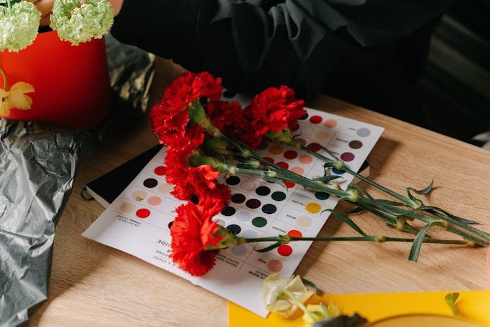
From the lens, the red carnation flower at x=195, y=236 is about 76.0 cm away.
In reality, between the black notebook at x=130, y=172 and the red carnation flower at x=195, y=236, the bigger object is the black notebook.
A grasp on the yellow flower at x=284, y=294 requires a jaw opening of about 4.8 cm.
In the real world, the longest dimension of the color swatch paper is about 34.0 cm.
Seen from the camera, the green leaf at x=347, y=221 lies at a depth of 81.6 cm.
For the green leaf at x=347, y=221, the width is 0.6 cm.
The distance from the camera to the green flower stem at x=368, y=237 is 81.7 cm.
